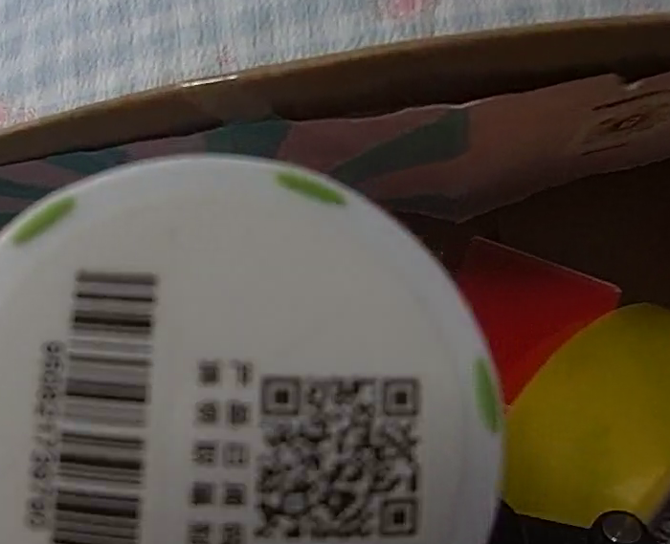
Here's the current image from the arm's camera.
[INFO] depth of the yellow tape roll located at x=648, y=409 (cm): 10.2
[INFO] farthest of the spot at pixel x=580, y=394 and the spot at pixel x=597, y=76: spot at pixel x=580, y=394
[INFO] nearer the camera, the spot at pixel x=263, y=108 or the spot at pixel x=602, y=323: spot at pixel x=263, y=108
